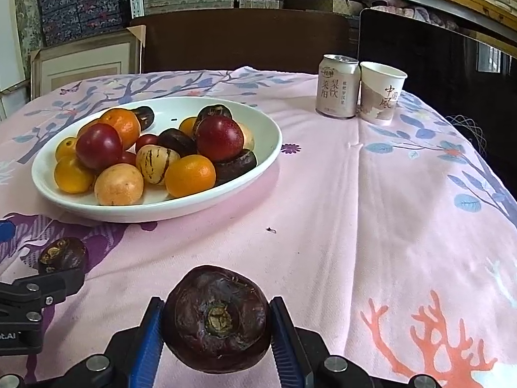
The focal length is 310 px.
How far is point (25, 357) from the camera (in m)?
0.15
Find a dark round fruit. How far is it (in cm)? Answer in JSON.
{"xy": [214, 319], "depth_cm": 10.4}
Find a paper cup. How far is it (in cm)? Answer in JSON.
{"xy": [381, 81], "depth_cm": 34.7}
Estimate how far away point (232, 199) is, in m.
0.26
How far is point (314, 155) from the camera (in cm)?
32.0
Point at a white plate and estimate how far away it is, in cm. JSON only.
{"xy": [156, 206], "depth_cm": 20.2}
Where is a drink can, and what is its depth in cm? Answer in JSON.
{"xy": [340, 72], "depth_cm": 36.8}
